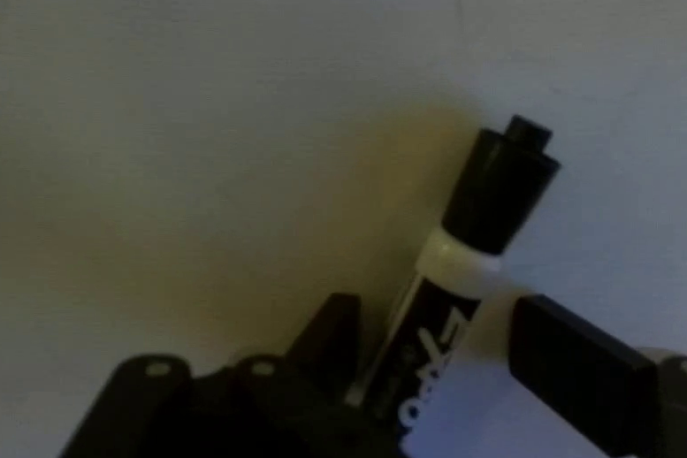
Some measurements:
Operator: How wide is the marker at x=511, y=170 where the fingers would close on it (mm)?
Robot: 18 mm
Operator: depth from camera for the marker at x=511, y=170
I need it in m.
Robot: 0.136 m
